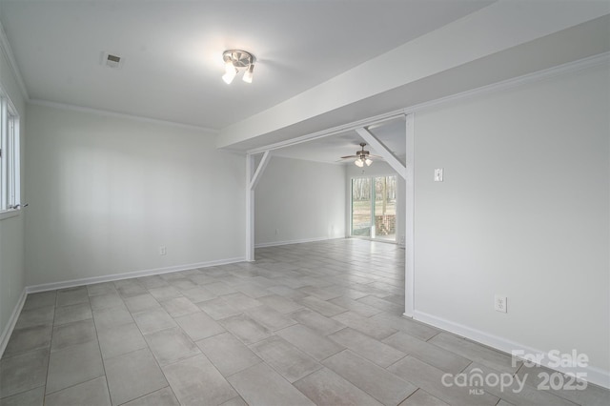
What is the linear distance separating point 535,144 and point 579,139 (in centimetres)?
25

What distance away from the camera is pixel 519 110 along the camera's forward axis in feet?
7.44

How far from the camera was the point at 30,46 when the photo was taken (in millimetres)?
2406

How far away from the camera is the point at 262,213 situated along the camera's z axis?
7.56 m

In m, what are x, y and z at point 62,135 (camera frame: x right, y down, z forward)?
(-3.38, -0.94, 3.95)

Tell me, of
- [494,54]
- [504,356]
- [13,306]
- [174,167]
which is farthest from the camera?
[174,167]

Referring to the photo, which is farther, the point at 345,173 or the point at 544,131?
the point at 345,173

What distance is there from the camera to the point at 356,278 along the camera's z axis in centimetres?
449

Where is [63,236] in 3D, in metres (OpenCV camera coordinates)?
(-3.37, 0.47, 3.95)

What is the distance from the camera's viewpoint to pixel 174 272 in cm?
483

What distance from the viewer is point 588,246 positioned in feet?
6.46

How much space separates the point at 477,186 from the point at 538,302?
1016 millimetres

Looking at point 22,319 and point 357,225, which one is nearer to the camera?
point 22,319

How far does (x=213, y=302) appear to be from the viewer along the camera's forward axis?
11.2 ft

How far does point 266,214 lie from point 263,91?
4.57 metres

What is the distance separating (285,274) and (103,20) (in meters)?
3.88

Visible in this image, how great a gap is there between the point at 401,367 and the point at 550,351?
113cm

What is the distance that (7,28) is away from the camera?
2.14 m

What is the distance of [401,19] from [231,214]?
4434 millimetres

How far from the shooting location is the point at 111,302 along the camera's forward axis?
340 centimetres

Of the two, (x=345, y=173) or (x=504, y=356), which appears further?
(x=345, y=173)

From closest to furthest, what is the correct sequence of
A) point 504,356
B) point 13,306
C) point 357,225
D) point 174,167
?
point 504,356
point 13,306
point 174,167
point 357,225

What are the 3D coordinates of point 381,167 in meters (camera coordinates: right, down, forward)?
(2.37, -1.10, 8.74)
